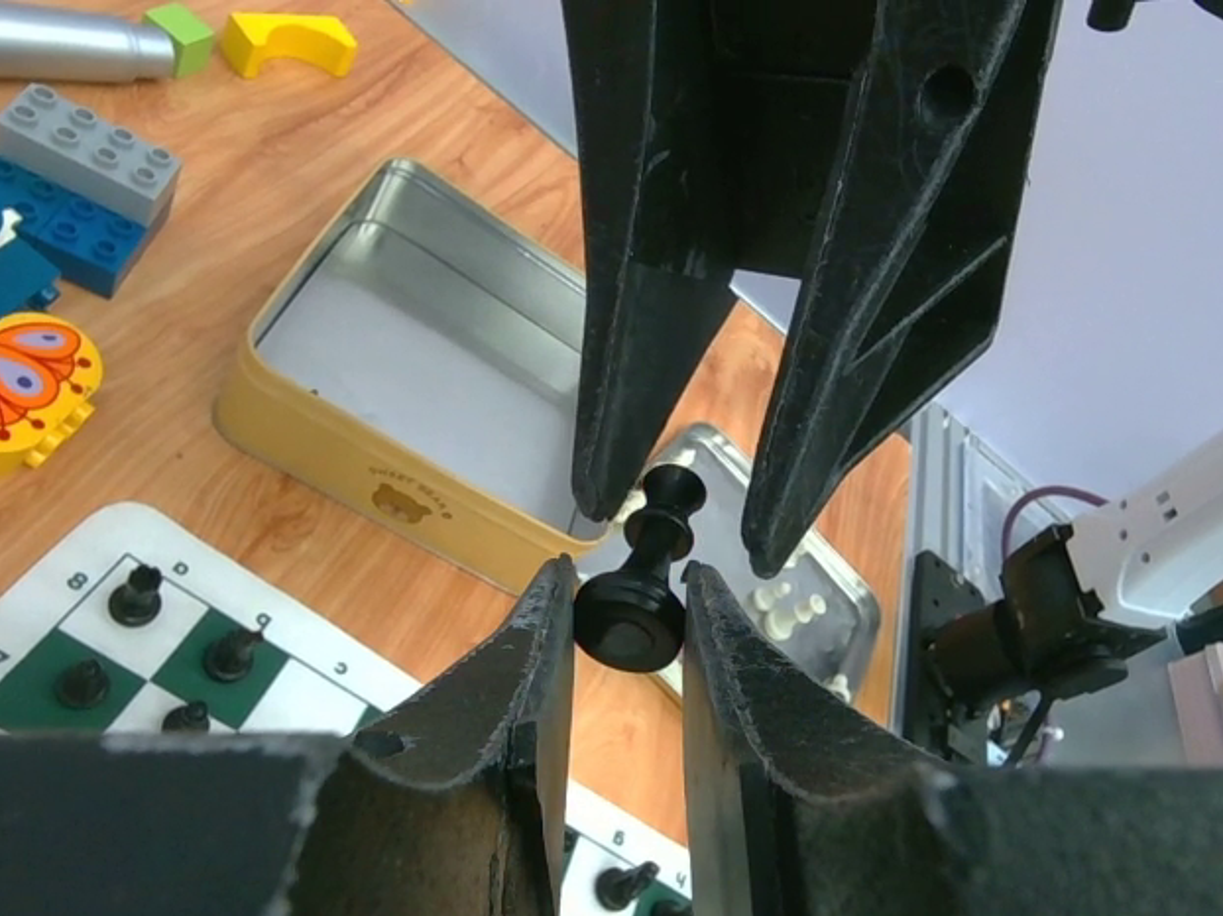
I'm about to grab the blue-grey block @ (59, 142). How wide is it? Use a full sentence. The real-world width of the blue-grey block @ (59, 142) is close to 35 millimeters.
What depth would a depth sensor at the camera report for the blue-grey block @ (59, 142)? Use a full sentence. Relative to the camera, the blue-grey block @ (59, 142) sits at a depth of 357 millimeters.
In three-dimensional space, how far apart are the board @ (321, 687) and the blue-grey block @ (59, 142)? Use a full sentence. The distance of the board @ (321, 687) from the blue-grey block @ (59, 142) is about 256 millimeters.
